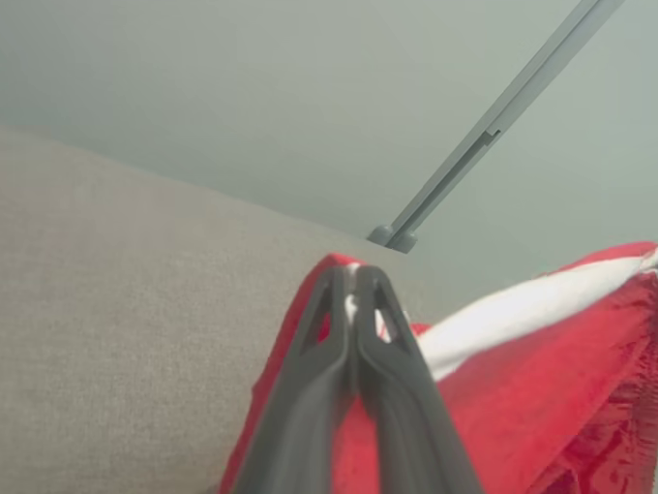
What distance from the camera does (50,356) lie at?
0.813 feet

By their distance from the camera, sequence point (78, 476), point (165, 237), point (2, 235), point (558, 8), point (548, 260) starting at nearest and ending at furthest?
1. point (78, 476)
2. point (2, 235)
3. point (165, 237)
4. point (558, 8)
5. point (548, 260)

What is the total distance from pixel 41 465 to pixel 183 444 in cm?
6.4

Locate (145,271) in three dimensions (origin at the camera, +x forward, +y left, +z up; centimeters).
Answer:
(32.0, 12.0, -1.6)

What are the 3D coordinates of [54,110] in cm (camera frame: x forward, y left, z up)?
(59.3, 34.0, 16.9)

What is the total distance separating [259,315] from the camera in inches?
13.74

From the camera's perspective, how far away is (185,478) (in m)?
0.244

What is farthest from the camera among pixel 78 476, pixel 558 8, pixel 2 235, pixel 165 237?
pixel 558 8

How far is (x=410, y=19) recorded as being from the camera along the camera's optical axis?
24.70 inches

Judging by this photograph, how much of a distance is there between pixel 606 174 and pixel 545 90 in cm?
26.8

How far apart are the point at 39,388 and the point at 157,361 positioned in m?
0.060

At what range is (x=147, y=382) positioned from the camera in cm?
26.7

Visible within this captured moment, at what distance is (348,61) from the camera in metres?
0.649

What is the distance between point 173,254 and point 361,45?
1.418ft

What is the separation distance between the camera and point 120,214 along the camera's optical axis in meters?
0.347

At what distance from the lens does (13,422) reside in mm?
219

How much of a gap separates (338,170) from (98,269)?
533 mm

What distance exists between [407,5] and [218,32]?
25.2 centimetres

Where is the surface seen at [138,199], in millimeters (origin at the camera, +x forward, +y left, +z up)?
(369, 145, 37)

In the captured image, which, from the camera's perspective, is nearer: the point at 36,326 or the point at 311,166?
the point at 36,326

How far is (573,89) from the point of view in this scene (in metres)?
0.772

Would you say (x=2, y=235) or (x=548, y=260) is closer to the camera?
(x=2, y=235)

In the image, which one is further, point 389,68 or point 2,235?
point 389,68
